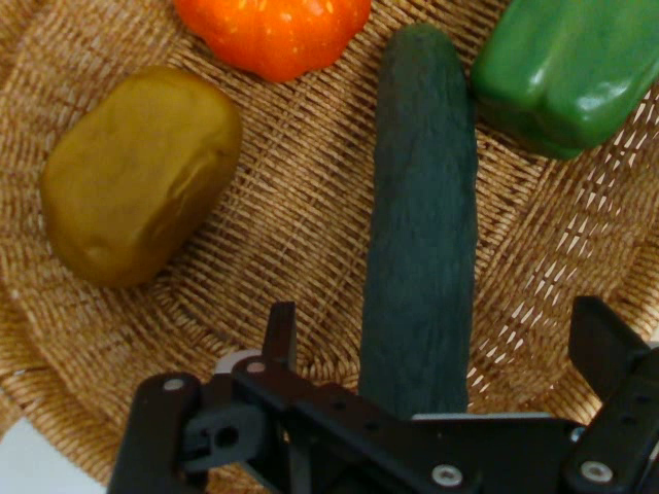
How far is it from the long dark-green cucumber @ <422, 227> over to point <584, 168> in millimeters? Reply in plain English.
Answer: The distance is about 102 mm.
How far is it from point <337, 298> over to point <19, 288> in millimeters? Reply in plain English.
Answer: The distance is about 128 mm.
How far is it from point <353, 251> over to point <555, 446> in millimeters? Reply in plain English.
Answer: The distance is about 177 mm.
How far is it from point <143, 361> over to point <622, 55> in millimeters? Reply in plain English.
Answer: The distance is about 223 mm.
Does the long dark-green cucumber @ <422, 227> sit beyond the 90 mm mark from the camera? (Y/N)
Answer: Y
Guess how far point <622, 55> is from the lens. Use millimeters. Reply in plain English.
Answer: 226 mm or so.
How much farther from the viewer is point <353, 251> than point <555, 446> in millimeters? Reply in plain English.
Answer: Close to 171 mm.
